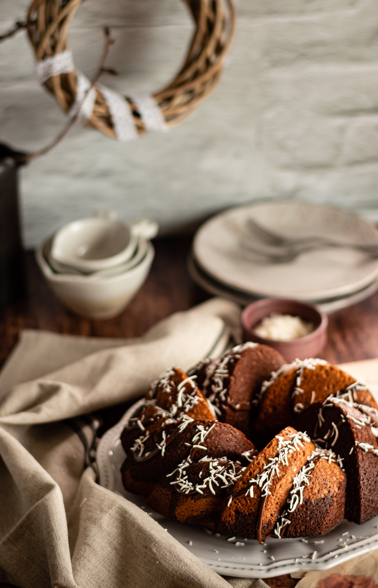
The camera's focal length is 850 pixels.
- the nesting ceramic measuring cup seen at [98, 242] length estimate: 0.13m.
- the white ceramic bowl seen at [97, 287] depth estimate: 0.95m.
- the cake slice seen at [265, 487] measured length: 0.10m.
- the nesting ceramic measuring cup seen at [98, 242] camera depth: 1.04m.
